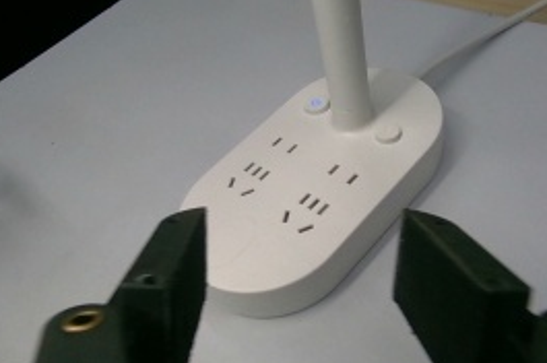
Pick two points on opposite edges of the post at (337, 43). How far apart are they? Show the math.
Actual span ≈ 2.0 cm
Edge pixels: (321, 47), (362, 39)
Span in pixels = sqrt((362 - 321)^2 + (47 - 39)^2) = 42 px
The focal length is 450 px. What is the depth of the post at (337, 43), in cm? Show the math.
Depth = focal length * actual span / span in pixels = 450 * 2.0 / 42 = 21.4 cm
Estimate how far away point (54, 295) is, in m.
0.286
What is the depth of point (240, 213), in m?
0.244
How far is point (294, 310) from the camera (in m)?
0.229
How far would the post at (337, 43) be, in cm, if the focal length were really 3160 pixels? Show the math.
Depth = focal length * actual span / span in pixels = 3160 * 2.0 / 42 = 150.5 cm
